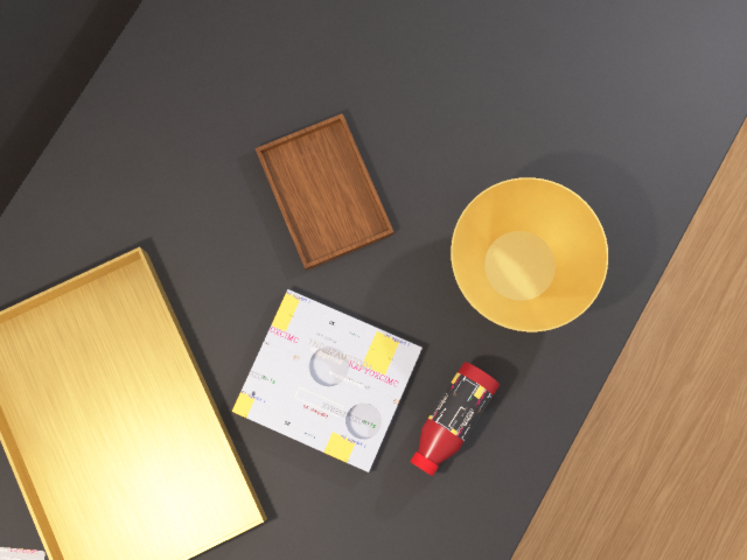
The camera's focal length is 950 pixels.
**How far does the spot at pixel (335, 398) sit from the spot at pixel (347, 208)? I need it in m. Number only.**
0.228

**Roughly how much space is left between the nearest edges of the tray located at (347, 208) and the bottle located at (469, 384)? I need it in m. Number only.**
0.174

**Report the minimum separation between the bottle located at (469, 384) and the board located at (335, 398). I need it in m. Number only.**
0.036

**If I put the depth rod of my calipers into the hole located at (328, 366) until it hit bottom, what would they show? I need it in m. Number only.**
0.013

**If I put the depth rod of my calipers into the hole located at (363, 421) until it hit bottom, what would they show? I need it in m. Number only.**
0.012

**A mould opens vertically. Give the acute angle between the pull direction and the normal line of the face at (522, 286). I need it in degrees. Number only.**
0

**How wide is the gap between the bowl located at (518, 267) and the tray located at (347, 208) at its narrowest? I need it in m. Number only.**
0.085

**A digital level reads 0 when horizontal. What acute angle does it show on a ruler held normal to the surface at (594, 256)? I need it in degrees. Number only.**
27

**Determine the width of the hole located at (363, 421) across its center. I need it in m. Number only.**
0.041

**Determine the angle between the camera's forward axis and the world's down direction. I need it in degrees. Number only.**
10

